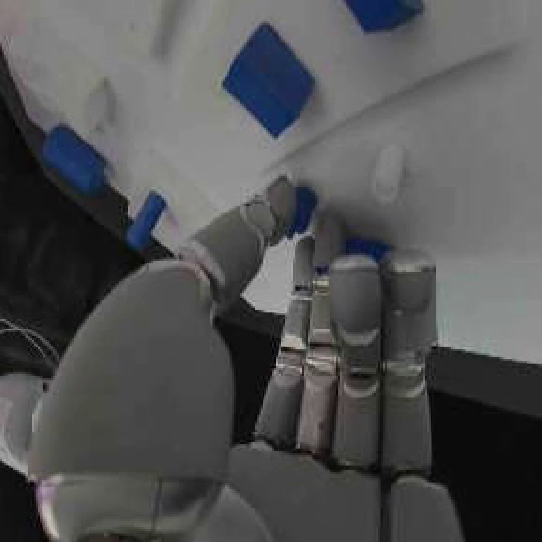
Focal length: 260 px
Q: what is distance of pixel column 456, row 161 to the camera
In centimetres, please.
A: 7.5 cm.
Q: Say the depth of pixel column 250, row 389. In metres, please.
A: 0.938 m.
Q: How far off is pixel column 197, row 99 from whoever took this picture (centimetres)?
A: 10.3 cm.
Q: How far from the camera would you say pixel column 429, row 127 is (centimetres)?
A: 7.2 cm.
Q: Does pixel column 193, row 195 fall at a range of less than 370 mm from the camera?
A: Yep.
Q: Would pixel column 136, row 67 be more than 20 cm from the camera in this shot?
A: Nope.
